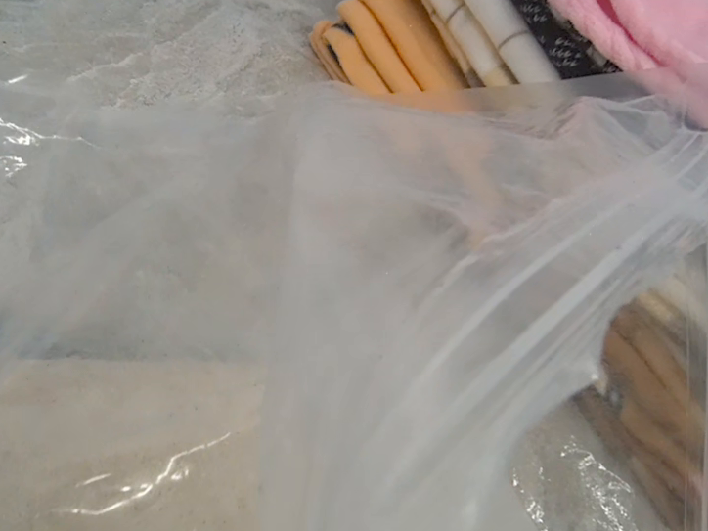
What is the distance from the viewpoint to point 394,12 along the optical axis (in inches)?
20.47

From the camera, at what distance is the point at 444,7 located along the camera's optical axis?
1.655ft

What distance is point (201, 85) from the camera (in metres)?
0.461

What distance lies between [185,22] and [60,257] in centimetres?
23.7

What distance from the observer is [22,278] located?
31.9 cm

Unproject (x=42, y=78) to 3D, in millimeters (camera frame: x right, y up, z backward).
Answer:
(-200, 112, -400)

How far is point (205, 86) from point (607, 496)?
35.9 cm

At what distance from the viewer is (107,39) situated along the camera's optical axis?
1.464 feet

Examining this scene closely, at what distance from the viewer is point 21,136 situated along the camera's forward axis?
0.368 metres

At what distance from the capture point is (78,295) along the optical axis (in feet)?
1.072

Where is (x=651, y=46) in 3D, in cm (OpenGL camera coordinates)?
(18.2, 12.8, -42.5)

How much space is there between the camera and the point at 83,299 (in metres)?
0.326

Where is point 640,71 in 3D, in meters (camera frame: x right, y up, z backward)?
(0.178, 0.115, -0.432)

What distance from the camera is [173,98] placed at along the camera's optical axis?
1.447 ft
